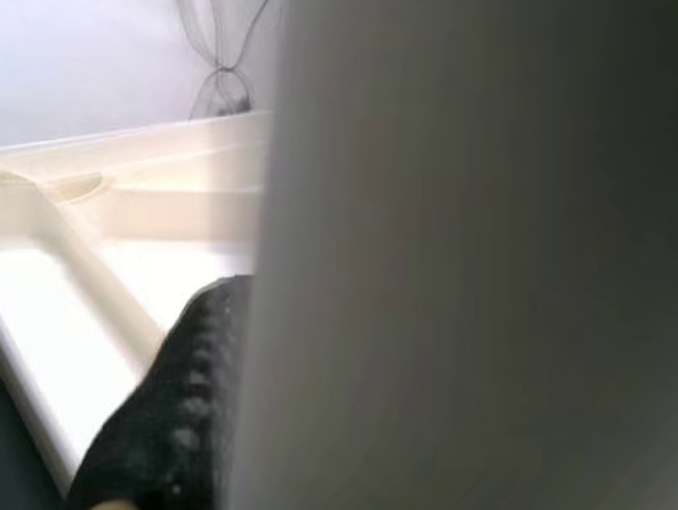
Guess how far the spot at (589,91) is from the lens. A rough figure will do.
5 centimeters.

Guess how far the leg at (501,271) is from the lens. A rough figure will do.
6 centimeters.

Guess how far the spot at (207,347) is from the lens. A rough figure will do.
7 centimeters.

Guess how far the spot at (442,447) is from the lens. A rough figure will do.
6 centimeters.

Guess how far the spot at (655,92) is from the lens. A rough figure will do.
5 centimeters.

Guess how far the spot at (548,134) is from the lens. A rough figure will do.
5 centimeters.

